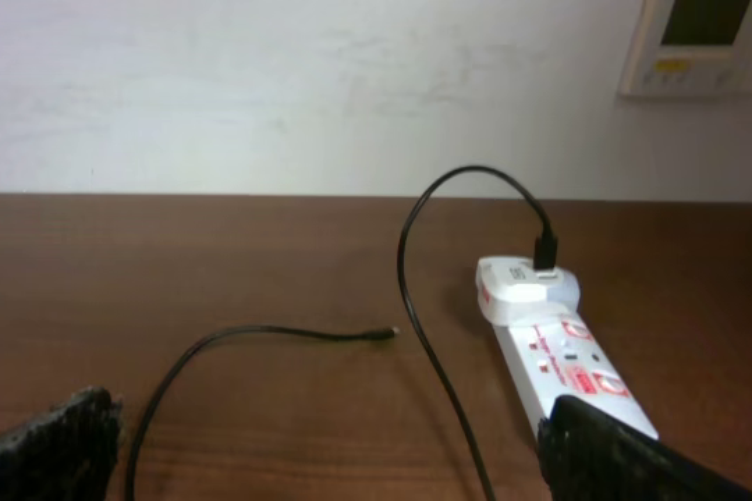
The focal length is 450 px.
I'm aiming for the white adapter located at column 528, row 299: left or right from here? Answer: From what I can see, right.
What's the remaining forward stroke to the white adapter, in cm? Answer: Looks like 22cm.
